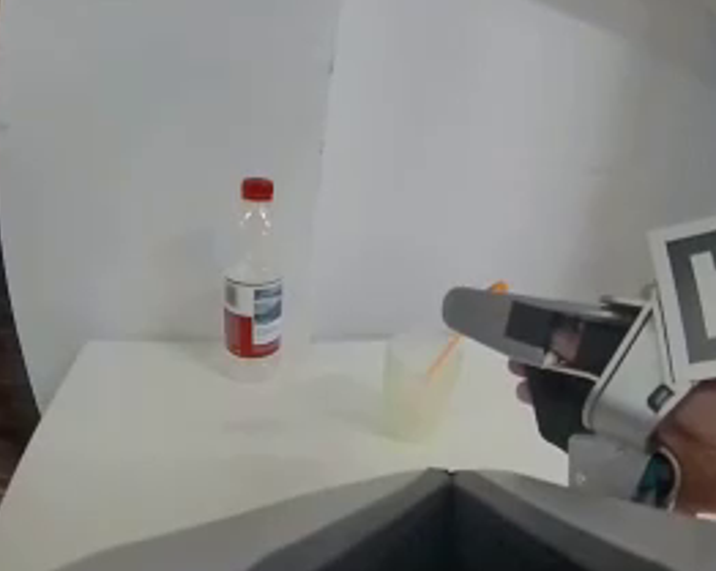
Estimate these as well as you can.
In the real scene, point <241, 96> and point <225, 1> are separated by 10 cm, point to point.
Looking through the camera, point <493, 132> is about 65 cm away.
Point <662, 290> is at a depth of 13 cm.
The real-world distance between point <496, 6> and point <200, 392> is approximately 70 cm.
